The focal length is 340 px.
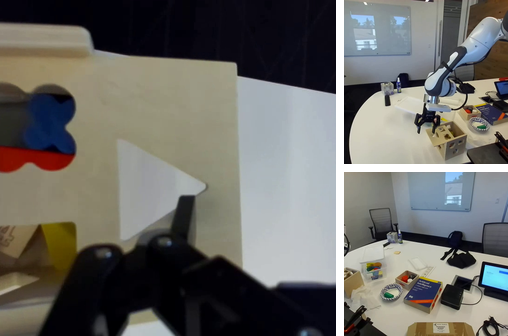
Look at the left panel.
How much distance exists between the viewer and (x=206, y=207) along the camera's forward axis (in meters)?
0.167

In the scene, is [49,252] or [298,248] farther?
[298,248]

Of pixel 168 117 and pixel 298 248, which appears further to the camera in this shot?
pixel 298 248

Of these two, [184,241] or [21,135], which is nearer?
[184,241]

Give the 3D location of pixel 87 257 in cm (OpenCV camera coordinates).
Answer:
(-2.4, 2.7, 11.0)

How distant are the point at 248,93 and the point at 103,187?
188 millimetres

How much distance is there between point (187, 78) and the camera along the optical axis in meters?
0.168

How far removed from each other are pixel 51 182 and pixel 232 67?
0.330ft

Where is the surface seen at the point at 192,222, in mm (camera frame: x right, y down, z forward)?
(10, 22, 140)

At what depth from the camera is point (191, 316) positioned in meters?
0.098

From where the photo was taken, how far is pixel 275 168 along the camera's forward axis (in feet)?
0.999

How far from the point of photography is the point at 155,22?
1.048 meters

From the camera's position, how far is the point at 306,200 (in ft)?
1.010

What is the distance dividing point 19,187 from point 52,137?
8.6cm

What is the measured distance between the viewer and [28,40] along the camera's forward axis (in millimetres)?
152

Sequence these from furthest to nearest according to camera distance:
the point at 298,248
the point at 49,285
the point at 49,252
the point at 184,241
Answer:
the point at 298,248 → the point at 49,252 → the point at 49,285 → the point at 184,241

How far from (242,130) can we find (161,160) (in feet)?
0.511

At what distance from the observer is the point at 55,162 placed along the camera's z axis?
0.743ft

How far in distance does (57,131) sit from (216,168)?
121 mm

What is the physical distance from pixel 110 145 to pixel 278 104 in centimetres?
19.7

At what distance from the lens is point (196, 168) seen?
0.167m

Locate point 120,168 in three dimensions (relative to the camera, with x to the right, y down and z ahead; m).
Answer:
(-0.021, 0.000, 0.164)

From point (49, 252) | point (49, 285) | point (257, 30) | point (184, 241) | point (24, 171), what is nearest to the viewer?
point (184, 241)
